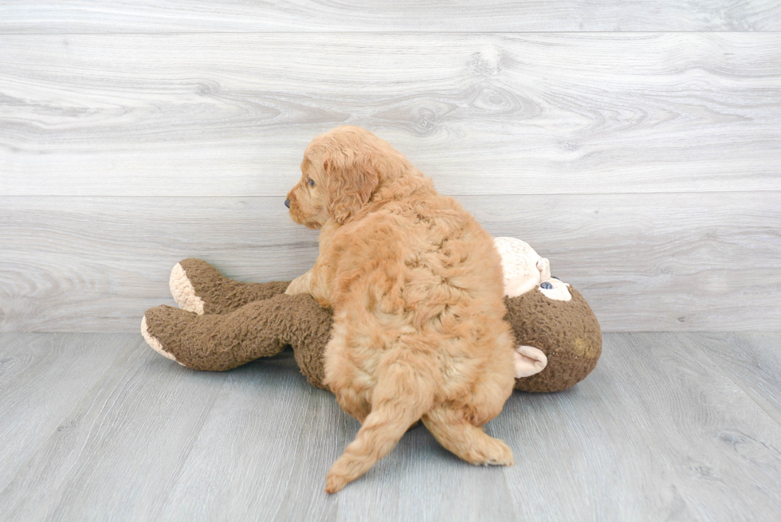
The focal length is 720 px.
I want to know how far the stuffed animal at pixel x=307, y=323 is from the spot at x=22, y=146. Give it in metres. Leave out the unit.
0.412

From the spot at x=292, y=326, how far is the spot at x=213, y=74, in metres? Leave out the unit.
0.304

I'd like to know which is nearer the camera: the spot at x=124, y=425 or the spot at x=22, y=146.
spot at x=124, y=425

